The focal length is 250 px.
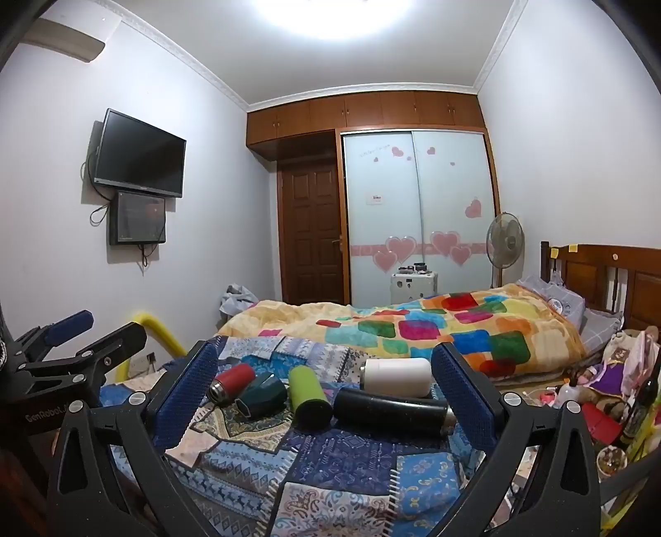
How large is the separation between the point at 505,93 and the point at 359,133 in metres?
1.508

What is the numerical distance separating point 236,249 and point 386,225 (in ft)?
4.731

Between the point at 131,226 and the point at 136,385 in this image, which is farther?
the point at 131,226

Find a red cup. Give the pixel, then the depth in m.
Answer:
(231, 381), 0.481 m

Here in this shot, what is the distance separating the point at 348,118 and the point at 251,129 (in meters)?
1.093

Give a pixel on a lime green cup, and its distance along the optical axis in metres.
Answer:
[307,395], 0.396 metres

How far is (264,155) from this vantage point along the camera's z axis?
9.380 ft

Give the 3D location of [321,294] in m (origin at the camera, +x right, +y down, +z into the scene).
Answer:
(-0.018, 0.246, 3.118)

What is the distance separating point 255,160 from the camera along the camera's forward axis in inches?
107.89

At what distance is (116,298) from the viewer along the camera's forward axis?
3.456 feet

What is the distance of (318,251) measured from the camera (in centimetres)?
307.6

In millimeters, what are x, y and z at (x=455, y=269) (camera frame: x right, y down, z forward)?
(1234, -47, 2150)

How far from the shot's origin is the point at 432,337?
0.866 m

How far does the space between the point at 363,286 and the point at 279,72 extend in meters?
2.234

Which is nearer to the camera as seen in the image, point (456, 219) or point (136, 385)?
point (136, 385)

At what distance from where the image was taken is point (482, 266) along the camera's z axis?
2.074 m

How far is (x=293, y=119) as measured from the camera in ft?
7.698

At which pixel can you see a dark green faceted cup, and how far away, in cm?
[262, 394], 42.2 cm

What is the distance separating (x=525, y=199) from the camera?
146.9 centimetres

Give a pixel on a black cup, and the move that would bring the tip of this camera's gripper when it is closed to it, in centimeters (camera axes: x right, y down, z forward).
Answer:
[392,409], offset (10.7, 17.3, 21.8)

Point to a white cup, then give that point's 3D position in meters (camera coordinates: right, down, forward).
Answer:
(397, 377), at (0.139, 0.193, 0.438)

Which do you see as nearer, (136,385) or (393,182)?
(136,385)
